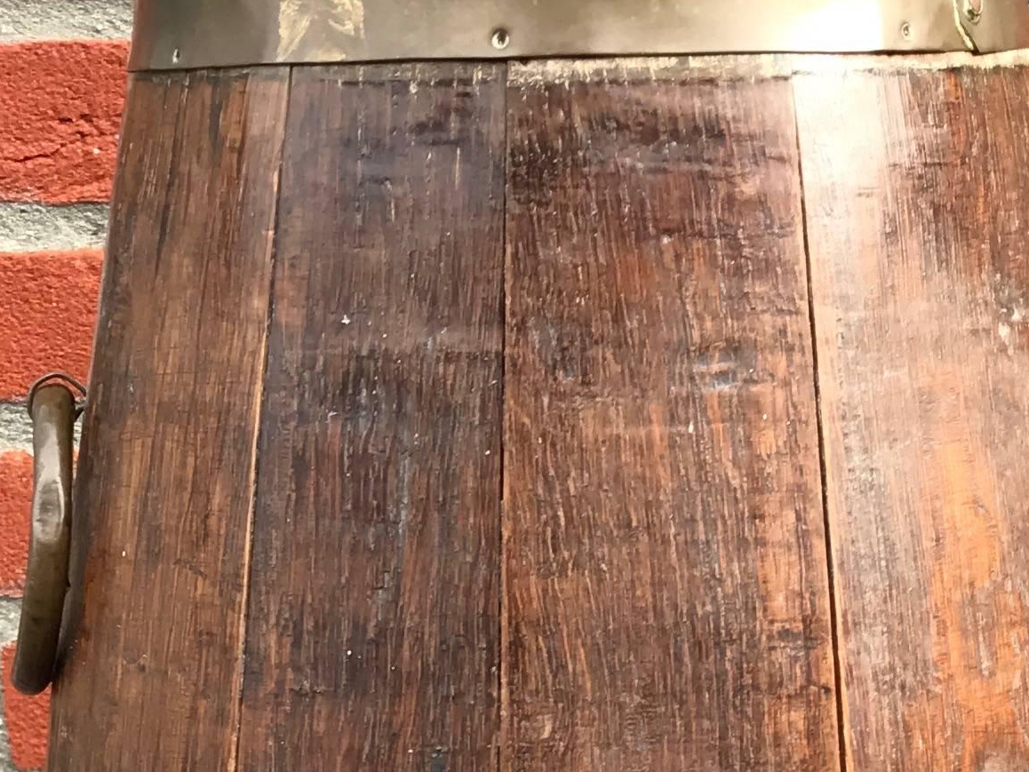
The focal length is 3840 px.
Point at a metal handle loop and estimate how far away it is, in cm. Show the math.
Location: (47, 533)
Opposite edges: (35, 689), (59, 377)
Size in the image = sqrt((59 - 35)^2 + (689 - 377)^2) = 313 px
Physical size ≈ 8.3 cm
Depth = focal length * physical size / size in the image = 3840 * 8.3 / 313 = 101.8 cm
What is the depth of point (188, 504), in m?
0.97
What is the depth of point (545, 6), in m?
0.93
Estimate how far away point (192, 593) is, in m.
0.97
